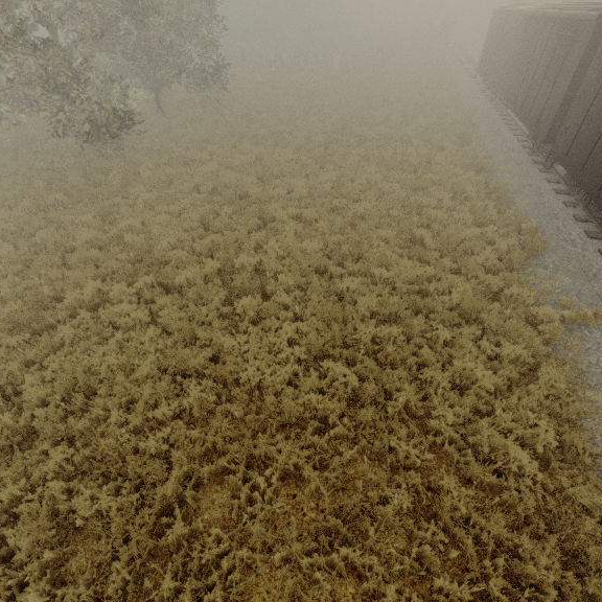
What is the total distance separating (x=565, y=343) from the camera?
707 cm

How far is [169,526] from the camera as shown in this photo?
4868 mm

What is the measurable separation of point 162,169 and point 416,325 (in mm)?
12287

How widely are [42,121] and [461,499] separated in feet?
91.1

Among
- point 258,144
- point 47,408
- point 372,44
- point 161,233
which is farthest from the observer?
point 372,44

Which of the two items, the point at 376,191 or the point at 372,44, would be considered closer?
the point at 376,191

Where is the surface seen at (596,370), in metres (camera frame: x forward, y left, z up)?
(6.46, -5.62, -1.32)

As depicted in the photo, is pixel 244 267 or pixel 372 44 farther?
pixel 372 44

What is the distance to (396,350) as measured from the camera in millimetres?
7299

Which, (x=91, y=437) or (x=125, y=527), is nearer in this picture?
(x=125, y=527)

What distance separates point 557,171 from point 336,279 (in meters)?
10.9

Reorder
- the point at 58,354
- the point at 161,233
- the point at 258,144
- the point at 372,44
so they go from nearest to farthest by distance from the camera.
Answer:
the point at 58,354
the point at 161,233
the point at 258,144
the point at 372,44

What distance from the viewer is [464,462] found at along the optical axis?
5.47 m

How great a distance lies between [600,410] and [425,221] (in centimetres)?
694

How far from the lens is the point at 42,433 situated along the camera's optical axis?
5.45 metres

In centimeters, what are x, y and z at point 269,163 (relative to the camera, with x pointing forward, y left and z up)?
(1467, 141, 605)

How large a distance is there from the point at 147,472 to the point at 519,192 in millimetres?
14271

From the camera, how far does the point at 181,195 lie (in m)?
12.6

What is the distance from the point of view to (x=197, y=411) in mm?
6122

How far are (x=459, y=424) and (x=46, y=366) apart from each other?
810 cm

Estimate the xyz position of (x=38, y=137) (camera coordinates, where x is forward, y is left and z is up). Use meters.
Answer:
(17.84, 14.22, 8.85)

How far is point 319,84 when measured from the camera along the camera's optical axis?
30633 millimetres

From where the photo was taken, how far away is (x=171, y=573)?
14.7ft
